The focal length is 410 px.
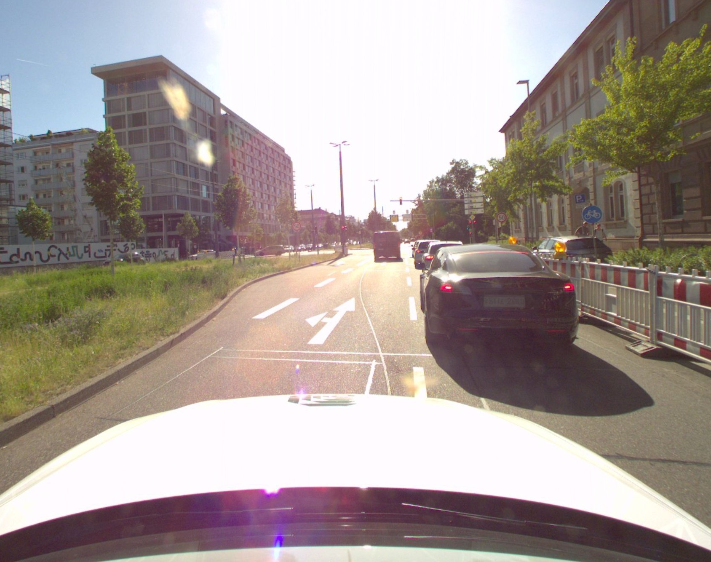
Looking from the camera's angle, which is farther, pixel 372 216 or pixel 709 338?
pixel 372 216

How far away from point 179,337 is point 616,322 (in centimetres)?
671

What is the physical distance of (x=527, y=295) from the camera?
207 inches

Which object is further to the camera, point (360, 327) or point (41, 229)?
point (41, 229)

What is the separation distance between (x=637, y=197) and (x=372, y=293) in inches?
613

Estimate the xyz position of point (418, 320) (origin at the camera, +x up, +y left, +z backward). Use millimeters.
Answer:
(-717, -1136, -8018)

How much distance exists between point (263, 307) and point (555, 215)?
27820 millimetres

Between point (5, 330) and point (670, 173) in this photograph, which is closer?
point (5, 330)

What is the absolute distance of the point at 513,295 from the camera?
5294 mm

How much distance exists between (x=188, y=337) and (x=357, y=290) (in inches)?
260

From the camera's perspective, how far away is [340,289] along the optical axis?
13.2m

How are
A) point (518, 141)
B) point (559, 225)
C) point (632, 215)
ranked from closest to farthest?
point (632, 215)
point (518, 141)
point (559, 225)

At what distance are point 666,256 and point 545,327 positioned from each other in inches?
366

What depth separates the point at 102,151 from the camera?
12048 millimetres

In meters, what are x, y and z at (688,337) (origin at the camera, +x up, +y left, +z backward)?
(-0.60, -3.72, -5.12)

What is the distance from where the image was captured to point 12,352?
481 cm

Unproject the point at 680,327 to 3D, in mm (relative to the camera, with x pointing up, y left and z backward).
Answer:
(-509, -3743, -5263)

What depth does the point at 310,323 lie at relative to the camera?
25.5 ft

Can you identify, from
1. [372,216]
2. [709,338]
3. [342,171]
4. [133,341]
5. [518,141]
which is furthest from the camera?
[372,216]

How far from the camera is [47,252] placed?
38.1m

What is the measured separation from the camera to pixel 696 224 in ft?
53.8

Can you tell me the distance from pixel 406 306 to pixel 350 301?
1519 mm

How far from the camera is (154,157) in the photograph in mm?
68384
